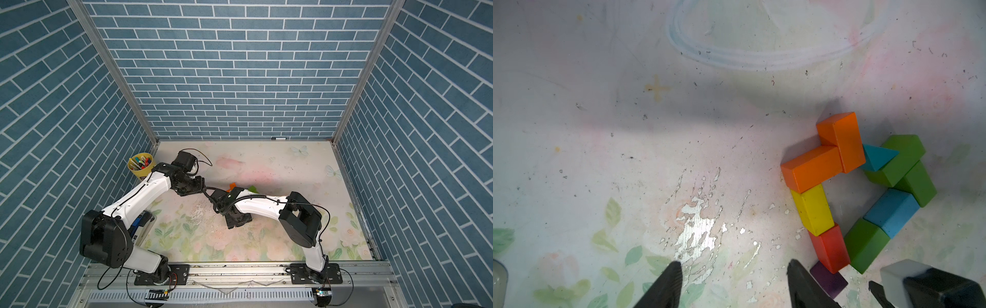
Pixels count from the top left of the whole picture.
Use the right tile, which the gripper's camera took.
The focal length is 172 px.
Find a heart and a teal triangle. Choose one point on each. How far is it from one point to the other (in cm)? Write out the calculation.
Heart: pixel (840, 202), depth ≈ 24.6 cm
Teal triangle: pixel (878, 157), depth ≈ 20.8 cm
Offset in the image plane ≈ 6.4 cm
Depth offset = 24.6 - 20.8 = 3.8 cm
Total distance = √(offset in the image plane² + depth offset²) = √(6.4² + 3.8²) = 7.4 cm
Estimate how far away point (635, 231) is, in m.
0.196
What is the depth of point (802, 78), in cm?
20.3
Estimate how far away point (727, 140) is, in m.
0.199
